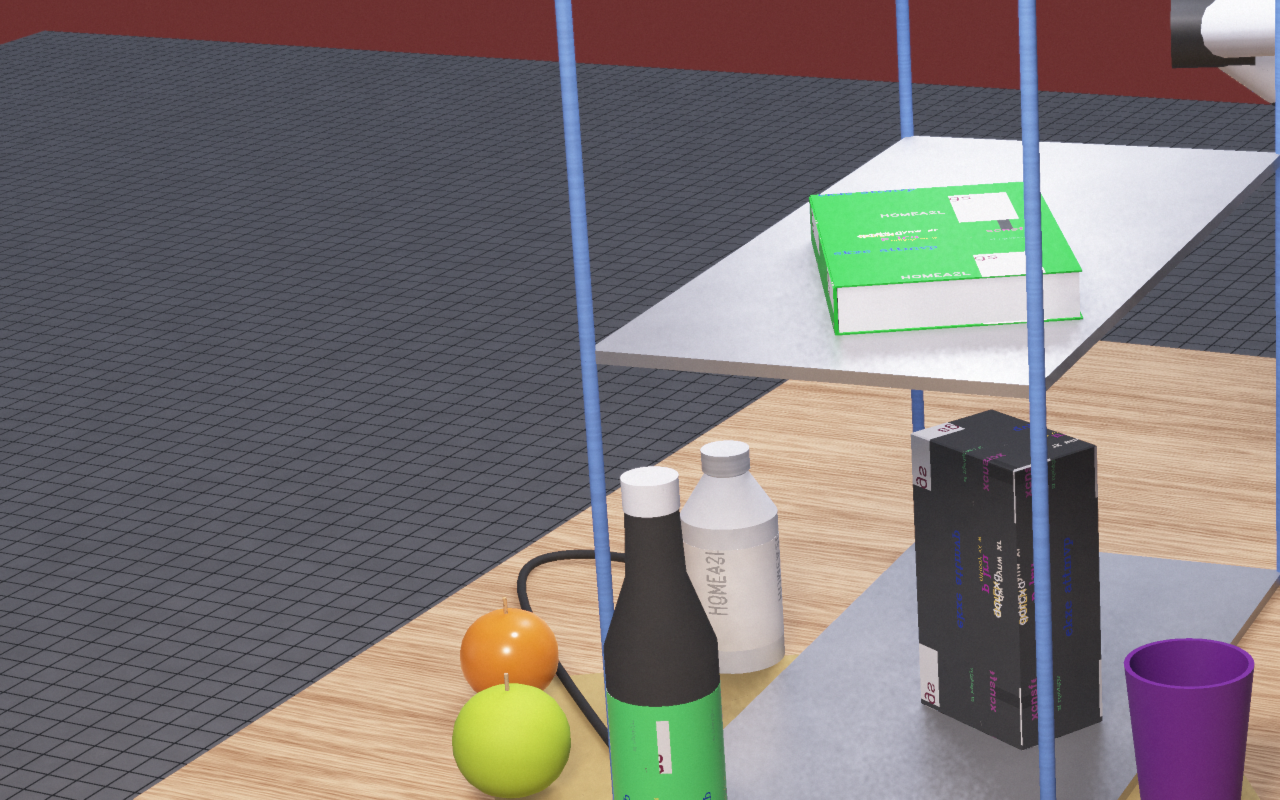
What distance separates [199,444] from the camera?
15.731 ft

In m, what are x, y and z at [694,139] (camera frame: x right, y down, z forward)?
(0.109, -0.520, 6.429)

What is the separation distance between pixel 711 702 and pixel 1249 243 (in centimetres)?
393.4

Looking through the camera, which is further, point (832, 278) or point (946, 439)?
point (946, 439)

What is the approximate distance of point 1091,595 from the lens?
1.846 m

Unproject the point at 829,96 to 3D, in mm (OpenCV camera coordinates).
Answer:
(395, -632, 6715)

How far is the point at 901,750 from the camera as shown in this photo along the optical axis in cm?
185.4

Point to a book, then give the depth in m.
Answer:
(936,259), 1.718 m

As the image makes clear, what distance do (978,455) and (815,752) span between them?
0.199 meters

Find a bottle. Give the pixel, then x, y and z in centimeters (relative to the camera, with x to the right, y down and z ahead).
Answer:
(735, 559), at (5.8, 9.8, 197.1)

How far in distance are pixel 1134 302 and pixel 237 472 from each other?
10.025 feet

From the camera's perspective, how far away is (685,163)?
20.492ft

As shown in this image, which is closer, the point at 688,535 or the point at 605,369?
the point at 688,535

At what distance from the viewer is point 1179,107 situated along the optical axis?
21.082 feet

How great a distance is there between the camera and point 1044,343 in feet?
5.190

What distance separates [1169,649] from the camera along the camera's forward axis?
5.673 ft

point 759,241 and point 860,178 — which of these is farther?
point 860,178

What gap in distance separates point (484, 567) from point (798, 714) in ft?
7.677

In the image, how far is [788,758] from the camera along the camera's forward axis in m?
1.854
